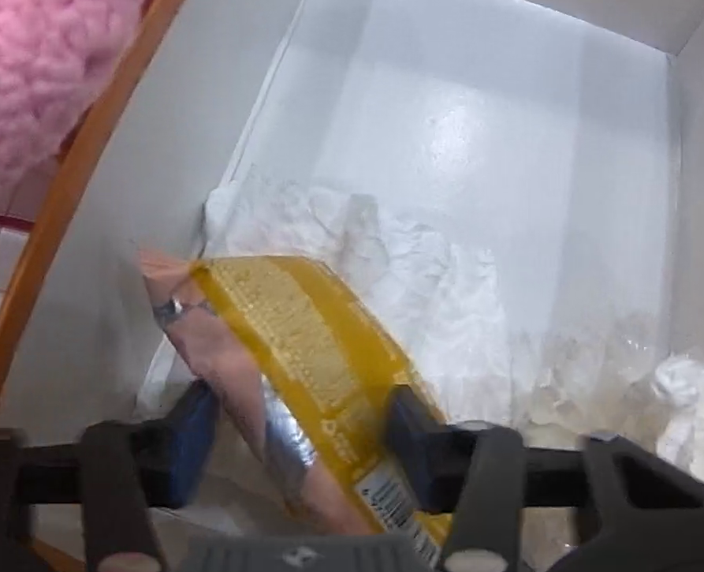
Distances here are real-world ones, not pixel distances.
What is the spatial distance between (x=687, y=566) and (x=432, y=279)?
0.618 ft

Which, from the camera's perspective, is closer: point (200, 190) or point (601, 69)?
point (200, 190)

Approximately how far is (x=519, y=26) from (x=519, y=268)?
0.132 meters

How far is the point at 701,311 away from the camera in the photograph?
0.702 ft

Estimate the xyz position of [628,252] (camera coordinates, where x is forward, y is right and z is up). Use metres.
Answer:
(0.249, 0.127, 0.014)

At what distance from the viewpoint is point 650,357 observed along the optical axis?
0.235 m

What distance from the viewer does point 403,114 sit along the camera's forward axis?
0.261 meters

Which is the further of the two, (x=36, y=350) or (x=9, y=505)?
(x=36, y=350)

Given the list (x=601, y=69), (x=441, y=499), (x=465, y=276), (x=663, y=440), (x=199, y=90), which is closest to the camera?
(x=441, y=499)

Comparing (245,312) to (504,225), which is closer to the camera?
(245,312)

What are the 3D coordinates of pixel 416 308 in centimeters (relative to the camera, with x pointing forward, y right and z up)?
(23.4, 2.6, -0.9)

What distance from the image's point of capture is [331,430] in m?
0.124

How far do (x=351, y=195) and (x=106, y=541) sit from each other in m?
0.202

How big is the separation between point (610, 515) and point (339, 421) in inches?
2.74

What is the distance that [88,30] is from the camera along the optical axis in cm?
7.1

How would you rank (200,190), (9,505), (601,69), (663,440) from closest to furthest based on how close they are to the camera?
(9,505) < (663,440) < (200,190) < (601,69)

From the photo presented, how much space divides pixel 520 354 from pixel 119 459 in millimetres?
185

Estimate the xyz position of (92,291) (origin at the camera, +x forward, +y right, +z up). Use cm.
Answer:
(15.0, -7.1, -0.2)

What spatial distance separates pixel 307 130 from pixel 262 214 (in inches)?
1.94

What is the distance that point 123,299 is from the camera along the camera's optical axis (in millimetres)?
174

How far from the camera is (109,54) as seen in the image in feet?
0.249

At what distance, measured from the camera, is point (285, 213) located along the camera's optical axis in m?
0.236

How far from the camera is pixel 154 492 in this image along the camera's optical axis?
90mm
